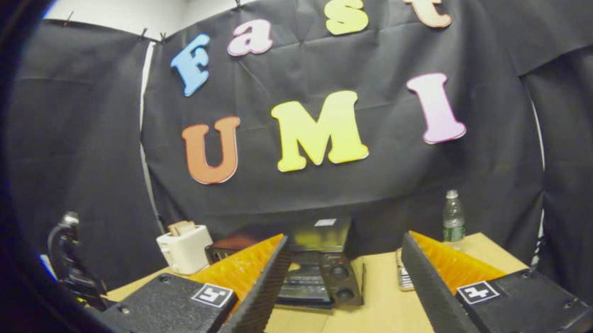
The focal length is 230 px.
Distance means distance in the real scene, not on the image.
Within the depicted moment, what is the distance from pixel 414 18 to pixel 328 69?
1.641 feet

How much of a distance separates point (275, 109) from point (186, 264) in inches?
29.45

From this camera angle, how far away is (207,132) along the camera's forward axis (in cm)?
95.2

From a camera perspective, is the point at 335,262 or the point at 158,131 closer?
the point at 335,262

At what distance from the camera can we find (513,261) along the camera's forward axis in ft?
1.019

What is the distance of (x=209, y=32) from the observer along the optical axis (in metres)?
0.962

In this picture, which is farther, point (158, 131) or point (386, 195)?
point (158, 131)

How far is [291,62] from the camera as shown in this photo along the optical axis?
2.889ft

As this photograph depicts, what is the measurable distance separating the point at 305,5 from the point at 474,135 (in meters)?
1.022

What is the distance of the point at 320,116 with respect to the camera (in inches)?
32.92

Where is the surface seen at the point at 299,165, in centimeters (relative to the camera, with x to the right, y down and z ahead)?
(1.1, -0.4, 84.6)

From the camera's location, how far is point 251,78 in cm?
92.8

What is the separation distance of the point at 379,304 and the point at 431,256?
1.381 ft

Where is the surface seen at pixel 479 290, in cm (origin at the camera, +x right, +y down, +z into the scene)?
(6.5, 5.8, 5.3)

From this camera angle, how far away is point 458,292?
0.191 ft

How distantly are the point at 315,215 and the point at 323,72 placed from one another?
63.5 centimetres

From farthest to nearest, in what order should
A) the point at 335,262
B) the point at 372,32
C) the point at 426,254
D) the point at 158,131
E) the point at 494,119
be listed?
1. the point at 158,131
2. the point at 372,32
3. the point at 494,119
4. the point at 335,262
5. the point at 426,254

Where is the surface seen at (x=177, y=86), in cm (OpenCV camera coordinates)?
(-63.1, -43.7, 98.3)

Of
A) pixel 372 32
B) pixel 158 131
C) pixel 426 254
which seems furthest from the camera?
pixel 158 131

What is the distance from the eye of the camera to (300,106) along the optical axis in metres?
0.867

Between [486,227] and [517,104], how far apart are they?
0.566m

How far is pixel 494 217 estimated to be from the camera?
1.925ft

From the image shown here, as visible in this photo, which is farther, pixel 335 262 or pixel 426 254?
pixel 335 262
